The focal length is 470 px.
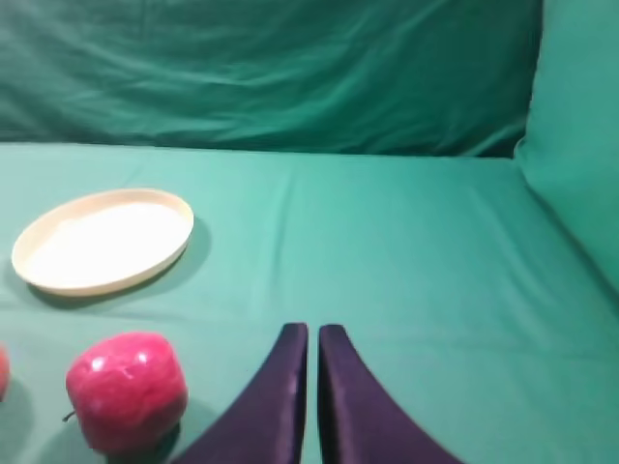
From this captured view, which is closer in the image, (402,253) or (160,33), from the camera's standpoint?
(402,253)

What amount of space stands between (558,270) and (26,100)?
2.480 ft

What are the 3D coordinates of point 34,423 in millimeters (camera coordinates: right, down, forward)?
(-195, 140, 343)

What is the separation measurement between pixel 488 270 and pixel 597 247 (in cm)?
10.0

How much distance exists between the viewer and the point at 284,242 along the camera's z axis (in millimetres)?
555

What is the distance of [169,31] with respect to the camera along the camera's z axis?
65.4 cm

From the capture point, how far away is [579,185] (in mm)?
485

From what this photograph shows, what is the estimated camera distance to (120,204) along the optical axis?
0.589 metres

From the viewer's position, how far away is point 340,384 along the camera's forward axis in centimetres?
8.8

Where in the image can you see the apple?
(127, 391)

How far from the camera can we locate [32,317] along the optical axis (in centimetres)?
44.3

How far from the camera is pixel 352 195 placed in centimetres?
64.4

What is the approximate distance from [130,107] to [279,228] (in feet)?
1.068

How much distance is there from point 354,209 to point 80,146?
1.542 ft

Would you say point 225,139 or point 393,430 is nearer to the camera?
point 393,430

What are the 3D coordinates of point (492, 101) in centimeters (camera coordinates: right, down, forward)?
(26.9, -18.4, 69.3)

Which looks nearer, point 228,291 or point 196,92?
point 228,291

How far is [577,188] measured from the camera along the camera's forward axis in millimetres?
489
